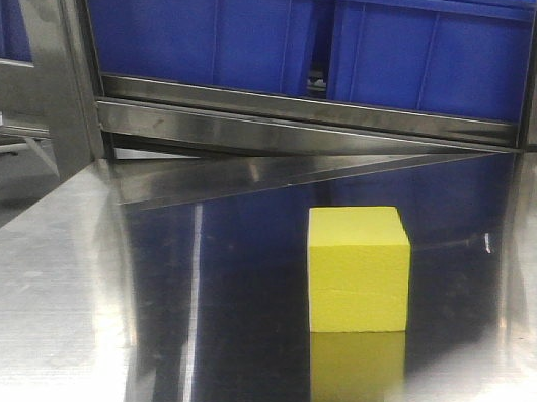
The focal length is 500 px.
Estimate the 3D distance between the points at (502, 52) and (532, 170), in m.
0.17
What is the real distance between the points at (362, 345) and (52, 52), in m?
0.56
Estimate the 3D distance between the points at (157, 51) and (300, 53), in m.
0.21
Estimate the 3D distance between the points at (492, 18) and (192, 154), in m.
0.46
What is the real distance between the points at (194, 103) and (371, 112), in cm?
24.7
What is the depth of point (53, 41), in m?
0.61
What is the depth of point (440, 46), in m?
0.70
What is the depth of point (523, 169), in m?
0.69
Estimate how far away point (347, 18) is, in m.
0.69
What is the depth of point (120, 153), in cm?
71.1
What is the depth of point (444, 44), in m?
0.70
